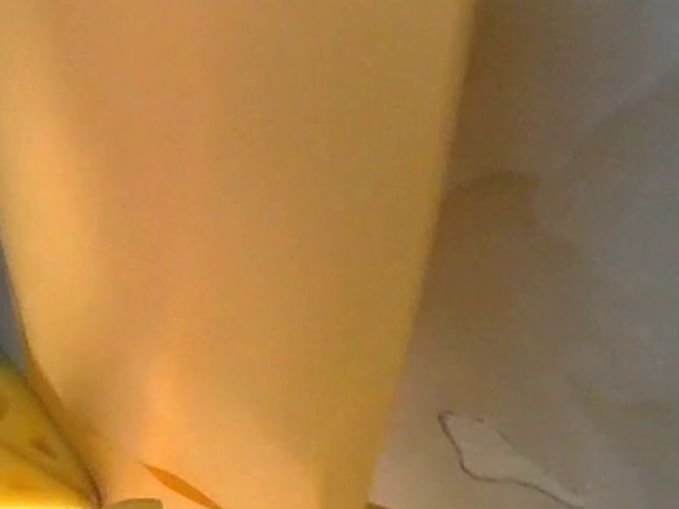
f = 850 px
closer one (the spot at (x=585, y=65), the spot at (x=162, y=11)): the spot at (x=585, y=65)
shallower of the spot at (x=559, y=207) and the spot at (x=246, y=340): the spot at (x=559, y=207)
distance the spot at (x=559, y=207) to the spot at (x=443, y=379): 1 inch
d(the spot at (x=162, y=11), the spot at (x=628, y=325)): 3 inches
dist the spot at (x=585, y=65) to the spot at (x=246, y=340): 2 inches
the spot at (x=185, y=321) depth from viewpoint: 5 inches
